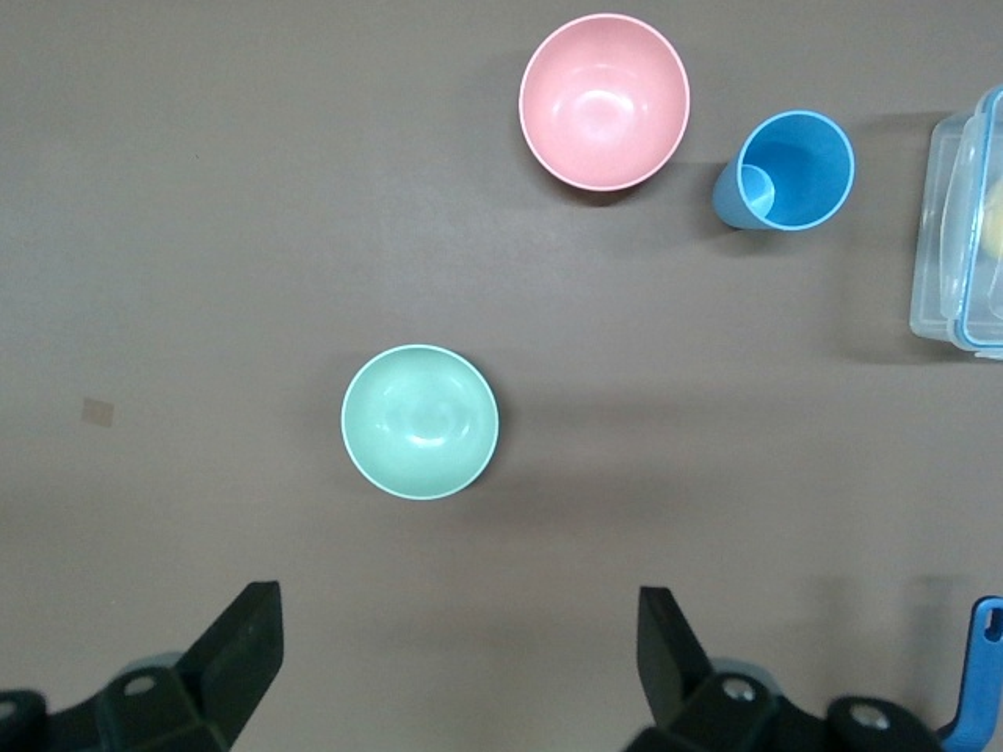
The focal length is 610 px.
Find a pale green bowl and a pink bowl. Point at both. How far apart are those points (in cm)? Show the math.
Pale green bowl: at (420, 423), depth ≈ 56.5 cm
Pink bowl: at (605, 102), depth ≈ 51.4 cm
Offset across the image ≈ 32.2 cm
Depth offset = 56.5 - 51.4 = 5.1 cm
Distance = sqrt(offset across the image^2 + depth offset^2) = sqrt(32.2^2 + 5.1^2) = 32.6 cm
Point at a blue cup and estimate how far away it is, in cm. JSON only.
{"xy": [793, 169], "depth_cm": 49.1}
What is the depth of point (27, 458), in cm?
58.7
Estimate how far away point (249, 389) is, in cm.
57.1
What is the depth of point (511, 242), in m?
0.546
